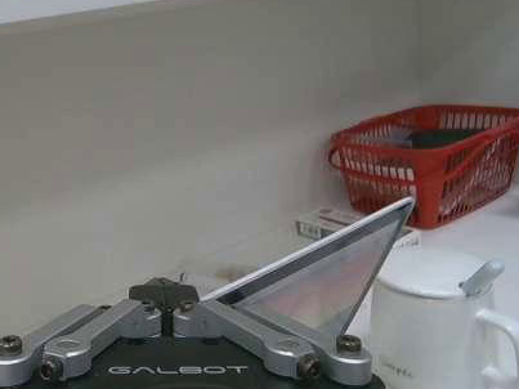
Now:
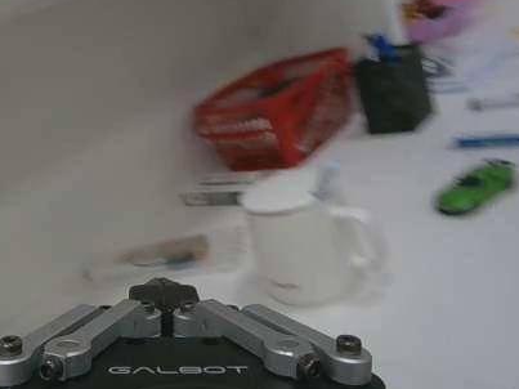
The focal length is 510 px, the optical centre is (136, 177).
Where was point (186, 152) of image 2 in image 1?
[311, 178]
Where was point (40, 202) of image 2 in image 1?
[155, 195]
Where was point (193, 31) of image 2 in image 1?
[355, 54]
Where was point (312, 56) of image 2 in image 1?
[482, 110]
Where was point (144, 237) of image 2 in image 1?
[247, 256]
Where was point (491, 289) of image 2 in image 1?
out of view
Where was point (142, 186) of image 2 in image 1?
[258, 202]
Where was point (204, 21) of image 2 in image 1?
[369, 45]
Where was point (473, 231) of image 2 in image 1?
out of view
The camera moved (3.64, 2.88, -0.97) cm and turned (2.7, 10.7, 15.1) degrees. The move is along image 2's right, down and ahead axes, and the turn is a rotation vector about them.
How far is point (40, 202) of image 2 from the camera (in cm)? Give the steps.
In image 1: (155, 195)
Lens distortion: small
Corrected for the turn = (155, 195) rotated by (-2.7, -10.7, -15.1) degrees = (68, 226)
Disparity in x = 68 - 40 = 28 px
Pixels from centre = 68 - 136 = -68 px
Depth = (focal length · move right - pixels from centre · move ahead) / disparity = (510 · 3.64 - (-68) · (-0.97)) / 28 = (1856.4 - 65.96) / 28 = 1790.44 / 28 = 63.9 cm
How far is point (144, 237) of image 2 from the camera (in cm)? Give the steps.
In image 1: (247, 256)
Lens distortion: small
Corrected for the turn = (247, 256) rotated by (-2.7, -10.7, -15.1) degrees = (171, 259)
Disparity in x = 171 - 144 = 27 px
Pixels from centre = 171 - 136 = 35 px
Depth = (focal length · move right - pixels from centre · move ahead) / disparity = (510 · 3.64 - 35 · (-0.97)) / 27 = (1856.4 - (-33.95)) / 27 = 1890.35 / 27 = 70.0 cm
